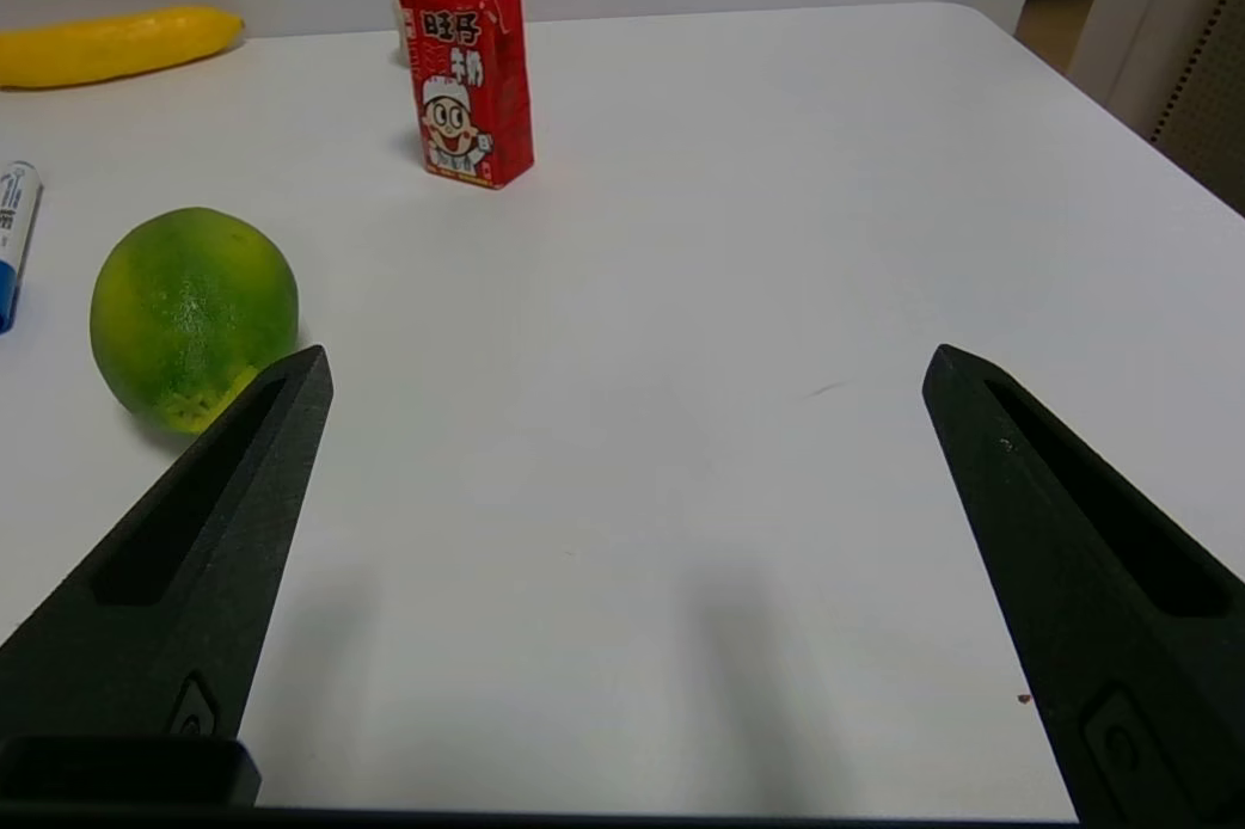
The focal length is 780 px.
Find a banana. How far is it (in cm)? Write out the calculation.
Pixel: (87, 50)
Edge pixels: (98, 19), (107, 78)
Size in pixels = √((107 − 98)² + (78 − 19)²) = 60 px
Real size ≈ 3.8 cm
Depth = focal length × real size ÷ size in pixels = 780 × 3.8 ÷ 60 = 49.4 cm
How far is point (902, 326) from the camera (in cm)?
29.3
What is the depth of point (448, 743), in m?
0.186
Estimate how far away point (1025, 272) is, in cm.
31.4
